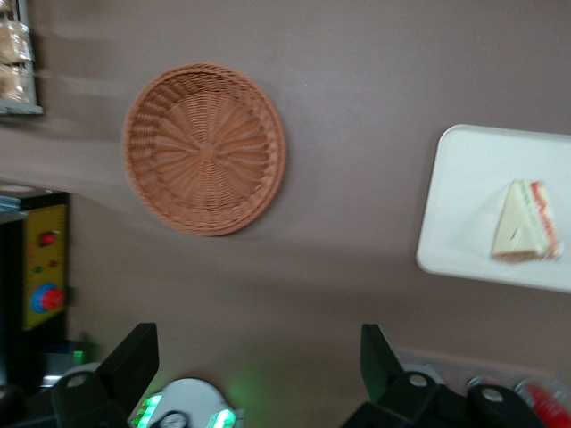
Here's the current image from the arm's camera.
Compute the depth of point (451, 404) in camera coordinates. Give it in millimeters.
about 100 mm

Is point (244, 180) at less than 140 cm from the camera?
yes

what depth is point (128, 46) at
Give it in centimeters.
about 63.1 cm

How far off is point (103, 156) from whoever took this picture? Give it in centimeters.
about 67.4 cm

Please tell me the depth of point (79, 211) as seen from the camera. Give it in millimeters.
about 701 mm

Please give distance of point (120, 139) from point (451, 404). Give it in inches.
about 27.8 in

